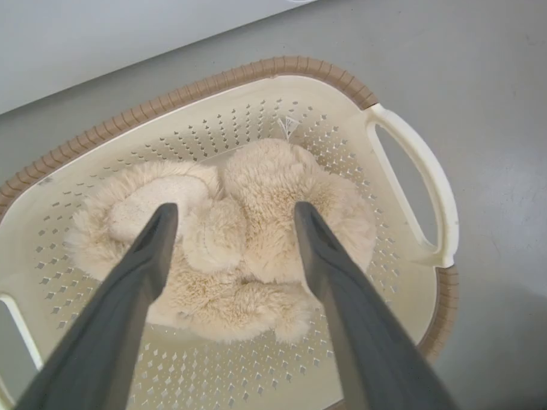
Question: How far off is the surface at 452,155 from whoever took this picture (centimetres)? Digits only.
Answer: 37.3

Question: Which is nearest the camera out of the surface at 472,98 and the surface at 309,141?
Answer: surface at 309,141

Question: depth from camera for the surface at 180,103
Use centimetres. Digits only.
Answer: 19.3

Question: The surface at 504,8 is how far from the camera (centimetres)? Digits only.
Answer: 38.0

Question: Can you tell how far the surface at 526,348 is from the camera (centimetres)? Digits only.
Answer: 38.7

